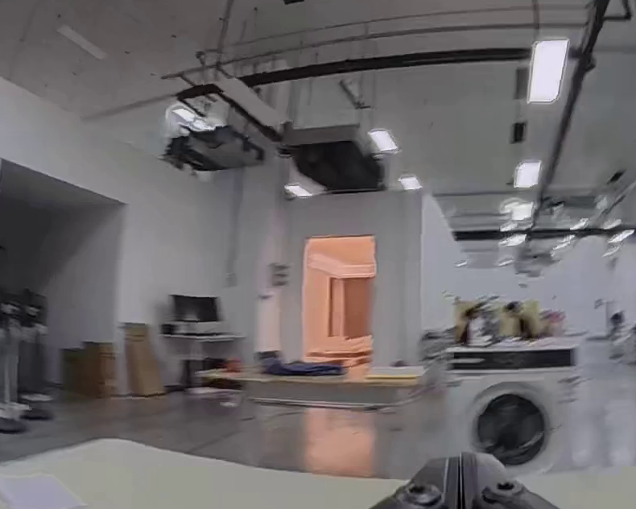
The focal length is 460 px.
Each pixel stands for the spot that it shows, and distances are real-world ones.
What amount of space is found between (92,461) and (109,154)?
5.087 metres

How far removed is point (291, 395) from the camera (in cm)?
201.3

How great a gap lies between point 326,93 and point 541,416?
302.92 inches

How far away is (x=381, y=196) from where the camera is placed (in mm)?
7304

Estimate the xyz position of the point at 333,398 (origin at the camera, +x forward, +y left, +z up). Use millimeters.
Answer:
(1959, -48, -624)

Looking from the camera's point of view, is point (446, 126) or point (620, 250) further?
point (446, 126)

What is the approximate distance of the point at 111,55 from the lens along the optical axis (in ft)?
24.198

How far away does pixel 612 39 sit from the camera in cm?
551.3

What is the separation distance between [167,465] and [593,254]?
26.637 feet

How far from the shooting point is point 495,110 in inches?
325.78

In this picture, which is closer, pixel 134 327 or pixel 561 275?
pixel 134 327

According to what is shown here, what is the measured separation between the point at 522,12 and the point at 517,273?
15.107ft

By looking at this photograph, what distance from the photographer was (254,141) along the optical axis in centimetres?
735.7

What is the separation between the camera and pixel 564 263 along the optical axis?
7402 millimetres

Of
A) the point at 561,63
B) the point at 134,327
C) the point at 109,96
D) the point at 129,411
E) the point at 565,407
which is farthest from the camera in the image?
the point at 109,96

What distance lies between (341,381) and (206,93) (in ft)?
14.871

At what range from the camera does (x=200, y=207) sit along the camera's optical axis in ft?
22.980

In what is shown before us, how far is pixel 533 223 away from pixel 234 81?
244.13 inches

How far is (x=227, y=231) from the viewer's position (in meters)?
7.513

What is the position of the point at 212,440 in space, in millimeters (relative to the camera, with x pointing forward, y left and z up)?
(3610, 948, -1495)

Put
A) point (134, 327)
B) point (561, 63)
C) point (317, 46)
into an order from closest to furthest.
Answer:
point (561, 63) < point (134, 327) < point (317, 46)

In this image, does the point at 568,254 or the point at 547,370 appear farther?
the point at 568,254

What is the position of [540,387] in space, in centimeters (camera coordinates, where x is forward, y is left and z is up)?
(177.0, -94.4, -59.5)
